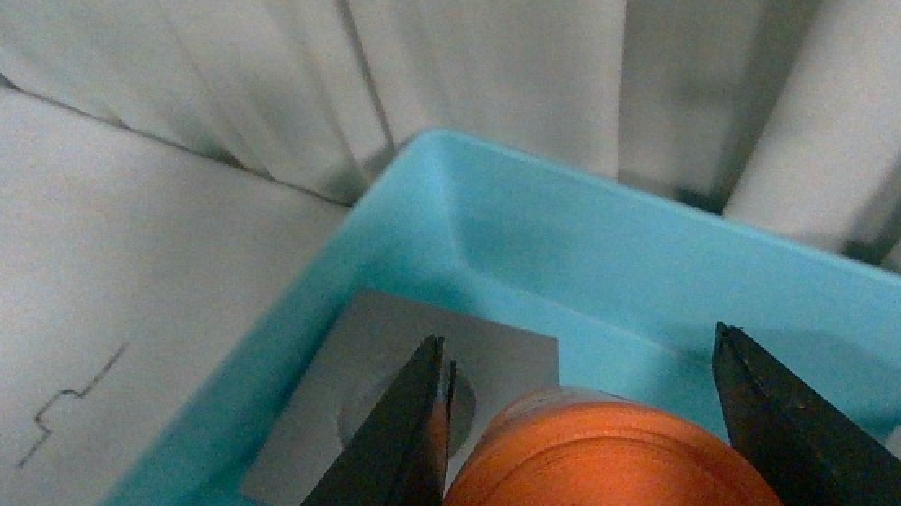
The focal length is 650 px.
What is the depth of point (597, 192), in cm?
28.4
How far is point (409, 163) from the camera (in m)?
0.30
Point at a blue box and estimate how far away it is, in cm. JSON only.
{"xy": [476, 226], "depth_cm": 34.4}
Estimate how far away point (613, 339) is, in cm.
34.3
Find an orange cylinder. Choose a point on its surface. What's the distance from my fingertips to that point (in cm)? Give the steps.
Where the fingertips would meet: pixel (551, 347), depth ≈ 10.0 cm
Orange cylinder: pixel (585, 487), depth ≈ 7.0 cm
Forward = object depth − fingertip depth = 7.0 − 10.0 = -3.0 cm
Right of the fingertips ≈ 0.1 cm
Down from the fingertips ≈ 0.8 cm
Straight-line distance = √(forward² + right² + down²) = √((-3.0)² + 0.1² + 0.8²) = 3.1 cm
